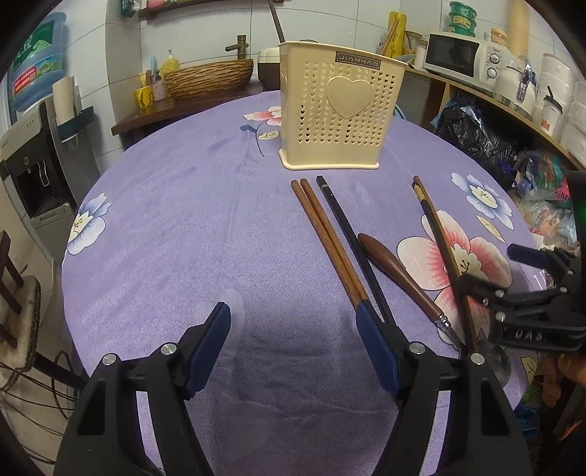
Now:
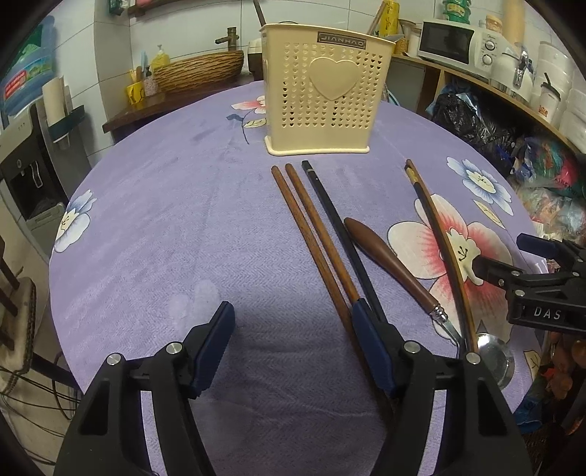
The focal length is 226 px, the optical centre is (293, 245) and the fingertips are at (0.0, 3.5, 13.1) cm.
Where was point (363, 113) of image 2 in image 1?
[375, 131]
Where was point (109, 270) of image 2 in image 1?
[129, 276]
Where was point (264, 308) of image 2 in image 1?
[287, 316]
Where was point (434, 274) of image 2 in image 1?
[439, 286]
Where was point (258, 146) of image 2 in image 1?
[273, 159]
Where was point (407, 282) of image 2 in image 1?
[415, 293]
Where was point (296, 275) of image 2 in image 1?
[315, 285]
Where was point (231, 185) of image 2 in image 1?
[250, 198]
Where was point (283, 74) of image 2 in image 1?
[301, 92]
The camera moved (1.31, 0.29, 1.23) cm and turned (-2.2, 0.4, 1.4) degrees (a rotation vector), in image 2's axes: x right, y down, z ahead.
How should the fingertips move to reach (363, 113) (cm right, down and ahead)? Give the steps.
Match in image 1: (375, 131)
Lens distortion: too large to triangulate
Depth by eye: about 22.1 cm
Right of the camera: about 8.1 cm
Down from the camera: about -15.5 cm
Offset = (right, down, depth) - fingertips = (8.1, -15.5, 22.1) - (0.0, 3.5, 13.1) = (8.1, -19.0, 9.0) cm
If I closed now, would that point be between the fingertips? no
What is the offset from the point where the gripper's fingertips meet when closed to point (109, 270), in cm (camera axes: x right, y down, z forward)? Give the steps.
Match in image 1: (129, 276)
Lens distortion: too large to triangulate
Depth by eye: about 13.5 cm
Right of the camera: about -14.8 cm
Down from the camera: about 2.0 cm
Offset = (right, down, depth) - fingertips = (-14.8, 2.0, 13.5) - (0.0, 3.5, 13.1) = (-14.8, -1.5, 0.4) cm
If I closed now, would that point be between the fingertips? no
